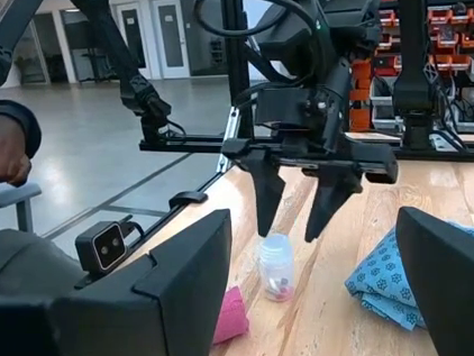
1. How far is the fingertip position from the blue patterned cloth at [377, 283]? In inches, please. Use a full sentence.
The distance separating the blue patterned cloth from the fingertips is 9.6 in.
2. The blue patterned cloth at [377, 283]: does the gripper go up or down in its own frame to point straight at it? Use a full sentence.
In the gripper's own frame, pointing straight at the blue patterned cloth at [377, 283] requires the gripper to move down.
